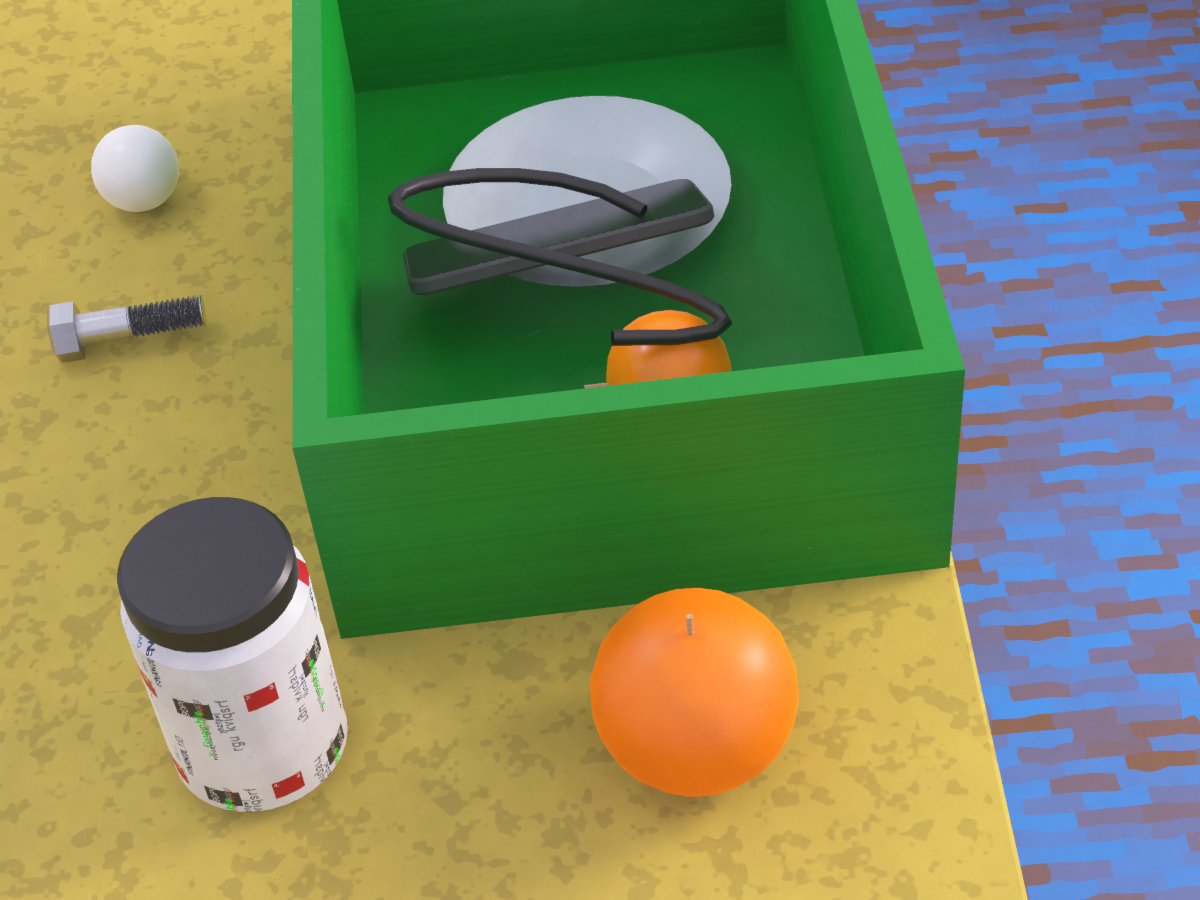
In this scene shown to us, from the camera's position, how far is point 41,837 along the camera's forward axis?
0.86 metres

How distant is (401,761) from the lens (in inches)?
34.57

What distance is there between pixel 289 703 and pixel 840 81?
0.38 meters

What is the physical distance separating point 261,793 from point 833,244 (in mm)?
400

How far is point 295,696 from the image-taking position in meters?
0.82

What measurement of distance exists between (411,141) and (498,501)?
330 mm

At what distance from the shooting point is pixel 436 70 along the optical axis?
1163mm

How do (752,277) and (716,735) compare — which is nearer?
(716,735)

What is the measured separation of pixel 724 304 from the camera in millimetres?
1040

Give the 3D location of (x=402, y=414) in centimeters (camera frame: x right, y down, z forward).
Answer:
(-7.6, -1.4, 84.2)

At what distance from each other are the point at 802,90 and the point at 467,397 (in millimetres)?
258

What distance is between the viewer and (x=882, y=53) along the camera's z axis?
2351 millimetres

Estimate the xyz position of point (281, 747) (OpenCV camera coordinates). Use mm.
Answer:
(-122, 114, 836)

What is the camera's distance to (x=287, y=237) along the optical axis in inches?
43.22

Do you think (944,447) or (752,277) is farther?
(752,277)

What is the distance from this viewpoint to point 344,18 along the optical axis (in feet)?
3.72

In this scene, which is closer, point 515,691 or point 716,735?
point 716,735
